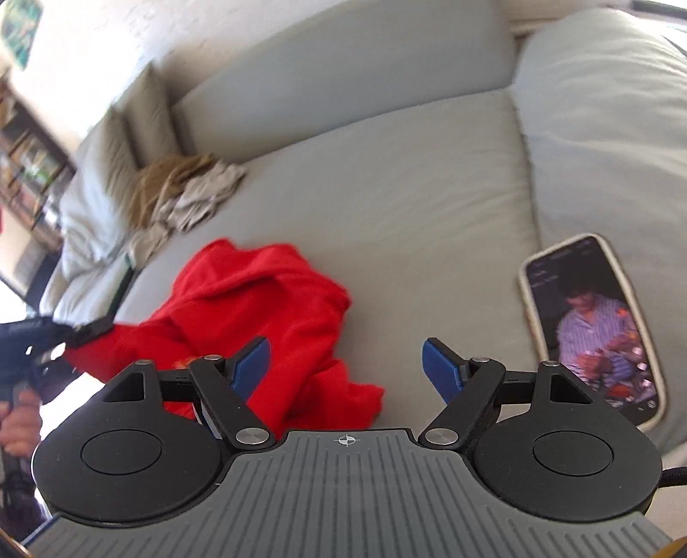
Would the spot at pixel (179, 211) be more than 1300mm from the camera in this shot?
Nope
Could you estimate how far the lit white-cased smartphone at (593, 326) is from the camera?
179mm
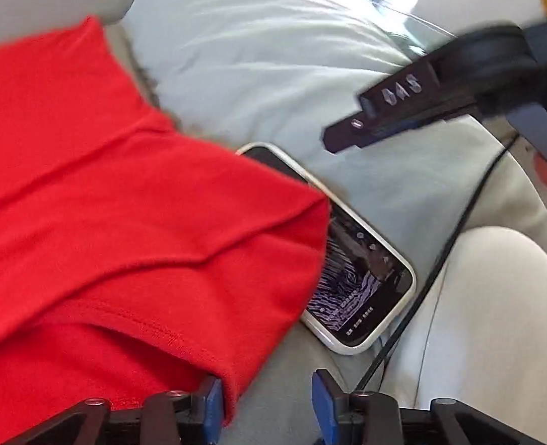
Would the white-cased smartphone at (366, 282) be more than 480mm from the camera in this shot?
Nope
Could you estimate how far the spot at pixel (322, 60) is from the camera?
365mm
